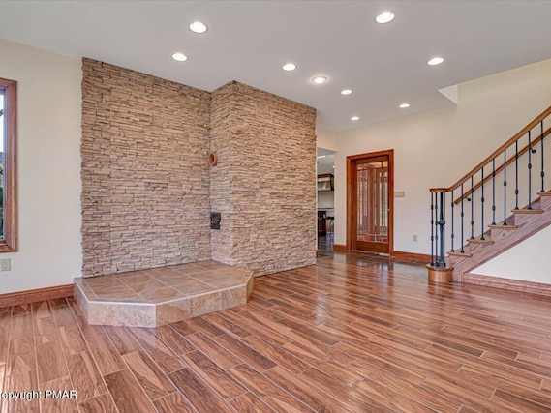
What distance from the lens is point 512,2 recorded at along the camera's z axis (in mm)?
2436

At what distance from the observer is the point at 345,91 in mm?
4277

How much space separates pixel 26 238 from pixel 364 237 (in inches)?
228

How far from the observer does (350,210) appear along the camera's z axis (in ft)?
21.3

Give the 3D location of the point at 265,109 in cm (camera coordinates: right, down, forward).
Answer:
(-15, -144, 422)

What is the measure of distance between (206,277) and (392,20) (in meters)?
3.20

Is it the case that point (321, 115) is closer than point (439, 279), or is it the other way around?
point (439, 279)

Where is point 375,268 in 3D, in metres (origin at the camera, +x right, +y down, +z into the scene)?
(1.62, 1.02, 4.72)

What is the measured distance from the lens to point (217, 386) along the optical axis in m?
1.64

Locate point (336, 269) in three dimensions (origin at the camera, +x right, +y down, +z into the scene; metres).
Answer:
(0.98, 1.02, 4.63)

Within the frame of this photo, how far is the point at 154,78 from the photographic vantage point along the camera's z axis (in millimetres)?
3666

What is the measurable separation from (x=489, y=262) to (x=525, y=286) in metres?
0.42

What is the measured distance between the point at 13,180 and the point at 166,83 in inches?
82.5

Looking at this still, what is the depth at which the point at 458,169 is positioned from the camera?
5.03 m

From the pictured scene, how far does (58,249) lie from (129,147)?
55.4 inches

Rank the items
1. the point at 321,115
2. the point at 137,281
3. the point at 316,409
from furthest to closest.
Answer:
1. the point at 321,115
2. the point at 137,281
3. the point at 316,409

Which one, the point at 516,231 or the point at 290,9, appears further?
the point at 516,231

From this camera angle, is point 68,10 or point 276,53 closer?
point 68,10

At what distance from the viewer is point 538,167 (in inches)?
165

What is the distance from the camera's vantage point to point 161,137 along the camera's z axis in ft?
12.3

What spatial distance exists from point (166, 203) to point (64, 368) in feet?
7.55

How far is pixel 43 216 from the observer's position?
2960mm

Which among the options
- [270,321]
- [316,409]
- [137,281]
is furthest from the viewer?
[137,281]
